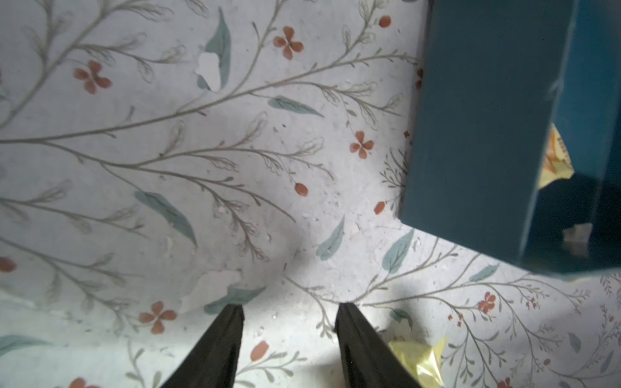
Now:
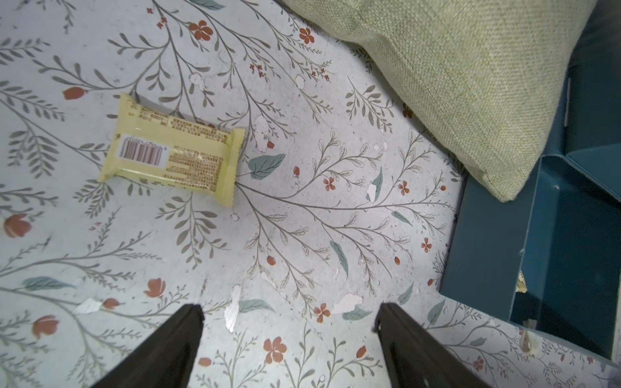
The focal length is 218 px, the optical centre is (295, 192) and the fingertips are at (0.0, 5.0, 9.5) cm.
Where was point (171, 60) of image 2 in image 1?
out of view
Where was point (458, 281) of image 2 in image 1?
[427, 195]
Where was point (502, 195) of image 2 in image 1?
out of view
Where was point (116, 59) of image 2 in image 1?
out of view
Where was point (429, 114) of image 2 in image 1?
out of view
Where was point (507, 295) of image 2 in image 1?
[519, 208]
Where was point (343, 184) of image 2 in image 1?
[129, 70]
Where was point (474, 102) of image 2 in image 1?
out of view
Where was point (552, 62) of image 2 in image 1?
out of view
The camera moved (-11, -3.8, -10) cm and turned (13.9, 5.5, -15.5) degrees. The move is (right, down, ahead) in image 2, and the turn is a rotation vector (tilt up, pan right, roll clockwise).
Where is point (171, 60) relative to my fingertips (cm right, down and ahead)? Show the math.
Match in image 1: out of view, so can't triangulate
Depth by eye ≈ 15.6 cm
Right of the camera ≈ -8.9 cm
Down from the camera ≈ -8.9 cm
Offset = (right, down, depth) - fingertips = (-8.9, -8.9, 15.6) - (0.0, 5.0, 9.5) = (-8.9, -13.9, 6.1) cm
Between the fingers? no
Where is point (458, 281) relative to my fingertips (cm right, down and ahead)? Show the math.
Match in image 1: (427, 195)
Lens distortion: small
With the camera's turn undone = (427, 195) rotated by (-13.9, -5.5, 15.5) degrees = (393, 280)
Parallax in x = 393 - 458 = -65 px
Pixels from centre = 393 - 295 = 98 px
Depth = (focal length * move right - pixels from centre * move ahead) / parallax = (218 * (-11) - 98 * (-10)) / (-65) = (-2398 - (-980)) / (-65) = -1418 / (-65) = 21.8 cm
Right of the camera ≈ 16.5 cm
Down from the camera ≈ 8.4 cm
Offset = (right, down, depth) - fingertips = (16.5, 8.4, 21.8) - (0.0, 5.0, 9.5) = (16.5, 3.4, 12.3) cm
Between the fingers? no
